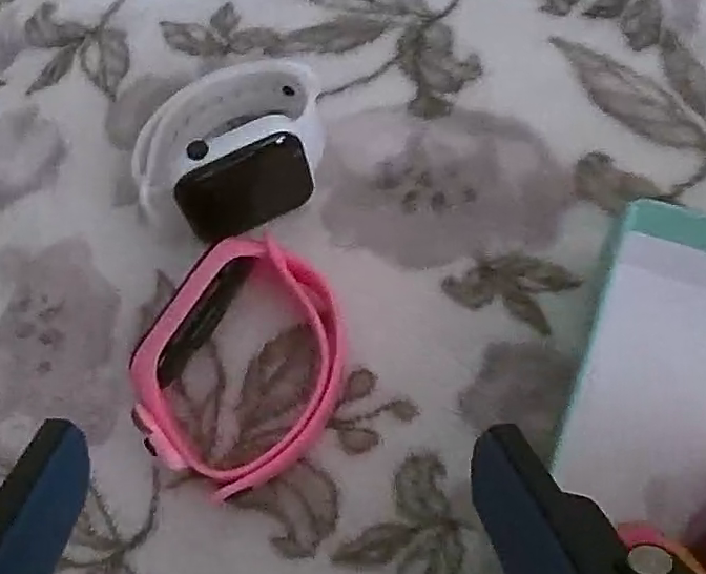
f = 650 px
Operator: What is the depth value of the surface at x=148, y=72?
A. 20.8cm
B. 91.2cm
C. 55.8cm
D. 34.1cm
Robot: A
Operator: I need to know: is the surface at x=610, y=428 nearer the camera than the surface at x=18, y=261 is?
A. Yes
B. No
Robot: A
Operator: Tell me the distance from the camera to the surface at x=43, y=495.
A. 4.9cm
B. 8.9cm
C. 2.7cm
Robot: B
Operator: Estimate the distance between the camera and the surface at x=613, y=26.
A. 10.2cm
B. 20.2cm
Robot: B
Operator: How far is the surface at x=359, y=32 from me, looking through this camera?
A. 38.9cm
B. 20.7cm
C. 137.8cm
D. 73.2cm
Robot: B
